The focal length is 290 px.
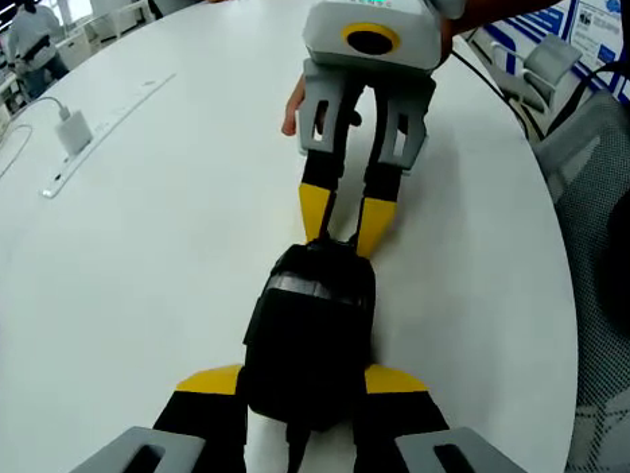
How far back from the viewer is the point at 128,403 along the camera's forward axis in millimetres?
140

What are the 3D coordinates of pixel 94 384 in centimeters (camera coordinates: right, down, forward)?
(-16.3, 11.1, 14.2)

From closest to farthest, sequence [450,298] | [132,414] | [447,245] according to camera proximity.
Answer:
1. [132,414]
2. [450,298]
3. [447,245]

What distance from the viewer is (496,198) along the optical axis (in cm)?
25.3

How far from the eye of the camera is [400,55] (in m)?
0.12

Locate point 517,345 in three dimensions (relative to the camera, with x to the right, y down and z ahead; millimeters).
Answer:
(162, 87, 172)

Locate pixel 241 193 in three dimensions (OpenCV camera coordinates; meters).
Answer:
(-0.065, -0.038, 0.244)

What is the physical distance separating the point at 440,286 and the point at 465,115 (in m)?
0.28

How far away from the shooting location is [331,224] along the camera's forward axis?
22.7 cm

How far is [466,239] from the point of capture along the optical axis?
8.84 inches

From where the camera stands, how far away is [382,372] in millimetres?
96

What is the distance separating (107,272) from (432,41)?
280 mm

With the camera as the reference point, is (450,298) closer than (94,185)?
Yes

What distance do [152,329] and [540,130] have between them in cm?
259.1

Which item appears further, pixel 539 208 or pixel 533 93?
pixel 533 93

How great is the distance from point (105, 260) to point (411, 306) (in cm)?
25.5

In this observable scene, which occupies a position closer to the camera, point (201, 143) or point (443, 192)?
point (443, 192)

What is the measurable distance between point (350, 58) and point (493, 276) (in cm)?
20.0

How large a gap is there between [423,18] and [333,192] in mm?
121

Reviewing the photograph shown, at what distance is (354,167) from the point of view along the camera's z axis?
264mm

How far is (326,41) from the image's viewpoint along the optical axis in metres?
0.12

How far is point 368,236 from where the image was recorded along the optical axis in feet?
0.62

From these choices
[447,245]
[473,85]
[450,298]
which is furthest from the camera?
[473,85]
